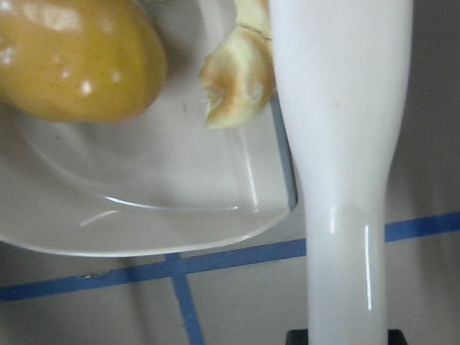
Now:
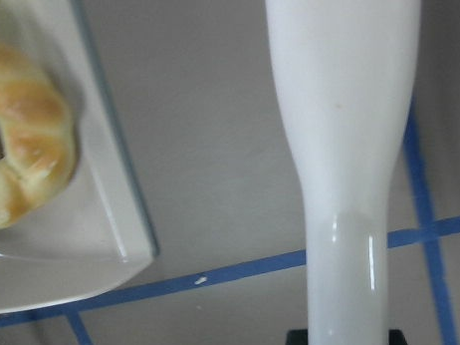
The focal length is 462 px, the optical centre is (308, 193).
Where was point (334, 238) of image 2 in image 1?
moved
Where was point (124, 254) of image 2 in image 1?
[257, 204]
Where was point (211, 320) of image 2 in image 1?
hidden
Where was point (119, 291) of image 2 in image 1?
[240, 252]
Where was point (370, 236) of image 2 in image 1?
moved
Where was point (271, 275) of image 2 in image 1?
[425, 242]
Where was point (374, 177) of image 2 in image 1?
moved
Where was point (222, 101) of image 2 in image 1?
hidden
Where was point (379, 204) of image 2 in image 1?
moved
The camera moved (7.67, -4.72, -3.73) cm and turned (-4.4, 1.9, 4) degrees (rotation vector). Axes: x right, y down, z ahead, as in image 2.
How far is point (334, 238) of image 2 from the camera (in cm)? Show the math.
Match in image 1: it moved, so can't triangulate
Estimated depth ~ 13.1 cm
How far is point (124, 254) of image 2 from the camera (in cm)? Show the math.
Match in image 1: (257, 204)
Lens distortion: small
With the camera's turn undone = (257, 204) rotated by (4.4, -1.9, -4) degrees = (241, 173)
Parallax in x = 241 - 124 = 117 px
Pixels from centre = 241 - 308 = -67 px
Depth = (focal length * move right - pixels from centre * move ahead) / parallax = (462 * 7.67 - (-67) * (-3.73)) / 117 = (3543.54 - 249.91) / 117 = 3293.63 / 117 = 28.2 cm
